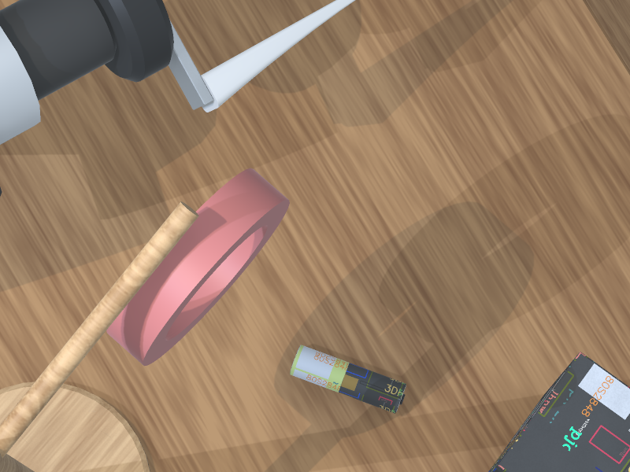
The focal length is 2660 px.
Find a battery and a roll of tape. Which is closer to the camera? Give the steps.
Battery: pixel (348, 379), depth ≈ 151.7 cm
Roll of tape: pixel (195, 261), depth ≈ 126.8 cm
Comparison: 126.8 < 151.7
Answer: roll of tape
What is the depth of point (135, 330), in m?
1.287
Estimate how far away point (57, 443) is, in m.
1.516
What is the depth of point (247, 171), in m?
1.307
